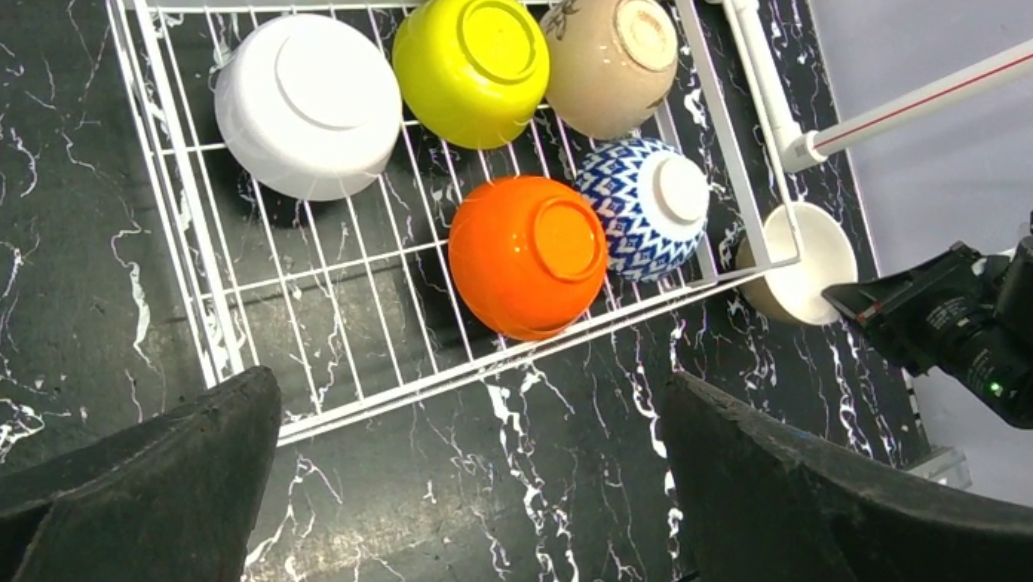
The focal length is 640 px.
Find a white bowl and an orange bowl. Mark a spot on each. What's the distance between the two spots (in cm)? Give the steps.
White bowl: at (307, 101), depth ≈ 34.4 cm
Orange bowl: at (527, 232), depth ≈ 39.9 cm
Offset across the image ≈ 13.8 cm
Depth offset = 39.9 - 34.4 = 5.5 cm
Distance = √(offset across the image² + depth offset²) = √(13.8² + 5.5²) = 14.9 cm
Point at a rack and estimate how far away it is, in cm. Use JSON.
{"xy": [316, 314], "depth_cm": 42.7}
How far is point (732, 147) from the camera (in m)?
0.490
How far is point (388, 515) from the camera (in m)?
0.428
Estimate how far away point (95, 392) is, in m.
0.361
